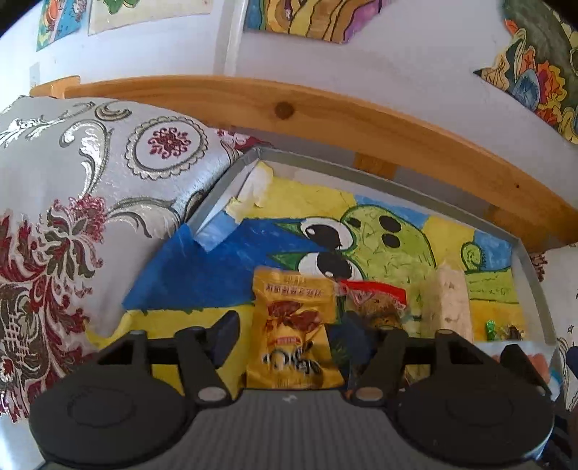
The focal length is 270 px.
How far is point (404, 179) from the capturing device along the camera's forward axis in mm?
270

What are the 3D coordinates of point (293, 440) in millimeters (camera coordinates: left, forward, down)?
(0, 45, 39)

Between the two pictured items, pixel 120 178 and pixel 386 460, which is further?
pixel 120 178

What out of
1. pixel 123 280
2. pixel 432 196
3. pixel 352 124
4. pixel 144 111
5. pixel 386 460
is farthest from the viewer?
pixel 432 196

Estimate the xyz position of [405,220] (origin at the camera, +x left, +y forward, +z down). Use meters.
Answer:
(-0.126, 0.276, -0.033)

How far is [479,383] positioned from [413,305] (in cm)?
16.3

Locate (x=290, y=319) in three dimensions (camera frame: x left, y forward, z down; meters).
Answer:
(0.000, 0.183, 0.047)

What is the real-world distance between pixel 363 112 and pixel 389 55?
10.6 centimetres

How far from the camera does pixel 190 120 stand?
0.227 metres

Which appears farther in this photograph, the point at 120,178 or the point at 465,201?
the point at 465,201

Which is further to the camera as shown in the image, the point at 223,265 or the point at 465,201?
the point at 465,201

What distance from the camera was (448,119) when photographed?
270 mm

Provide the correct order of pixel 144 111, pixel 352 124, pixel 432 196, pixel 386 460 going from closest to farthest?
pixel 386 460 < pixel 144 111 < pixel 352 124 < pixel 432 196

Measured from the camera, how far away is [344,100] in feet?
0.769

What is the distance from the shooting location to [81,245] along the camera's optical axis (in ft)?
0.475

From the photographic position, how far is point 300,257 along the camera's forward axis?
0.749 feet

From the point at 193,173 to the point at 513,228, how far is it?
0.378 metres

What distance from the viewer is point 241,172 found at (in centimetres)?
25.9

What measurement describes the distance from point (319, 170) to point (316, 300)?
0.151 metres

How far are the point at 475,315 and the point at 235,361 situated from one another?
0.716 ft

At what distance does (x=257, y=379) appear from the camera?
146mm

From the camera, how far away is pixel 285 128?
0.263 meters

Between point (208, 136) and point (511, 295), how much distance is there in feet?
1.226
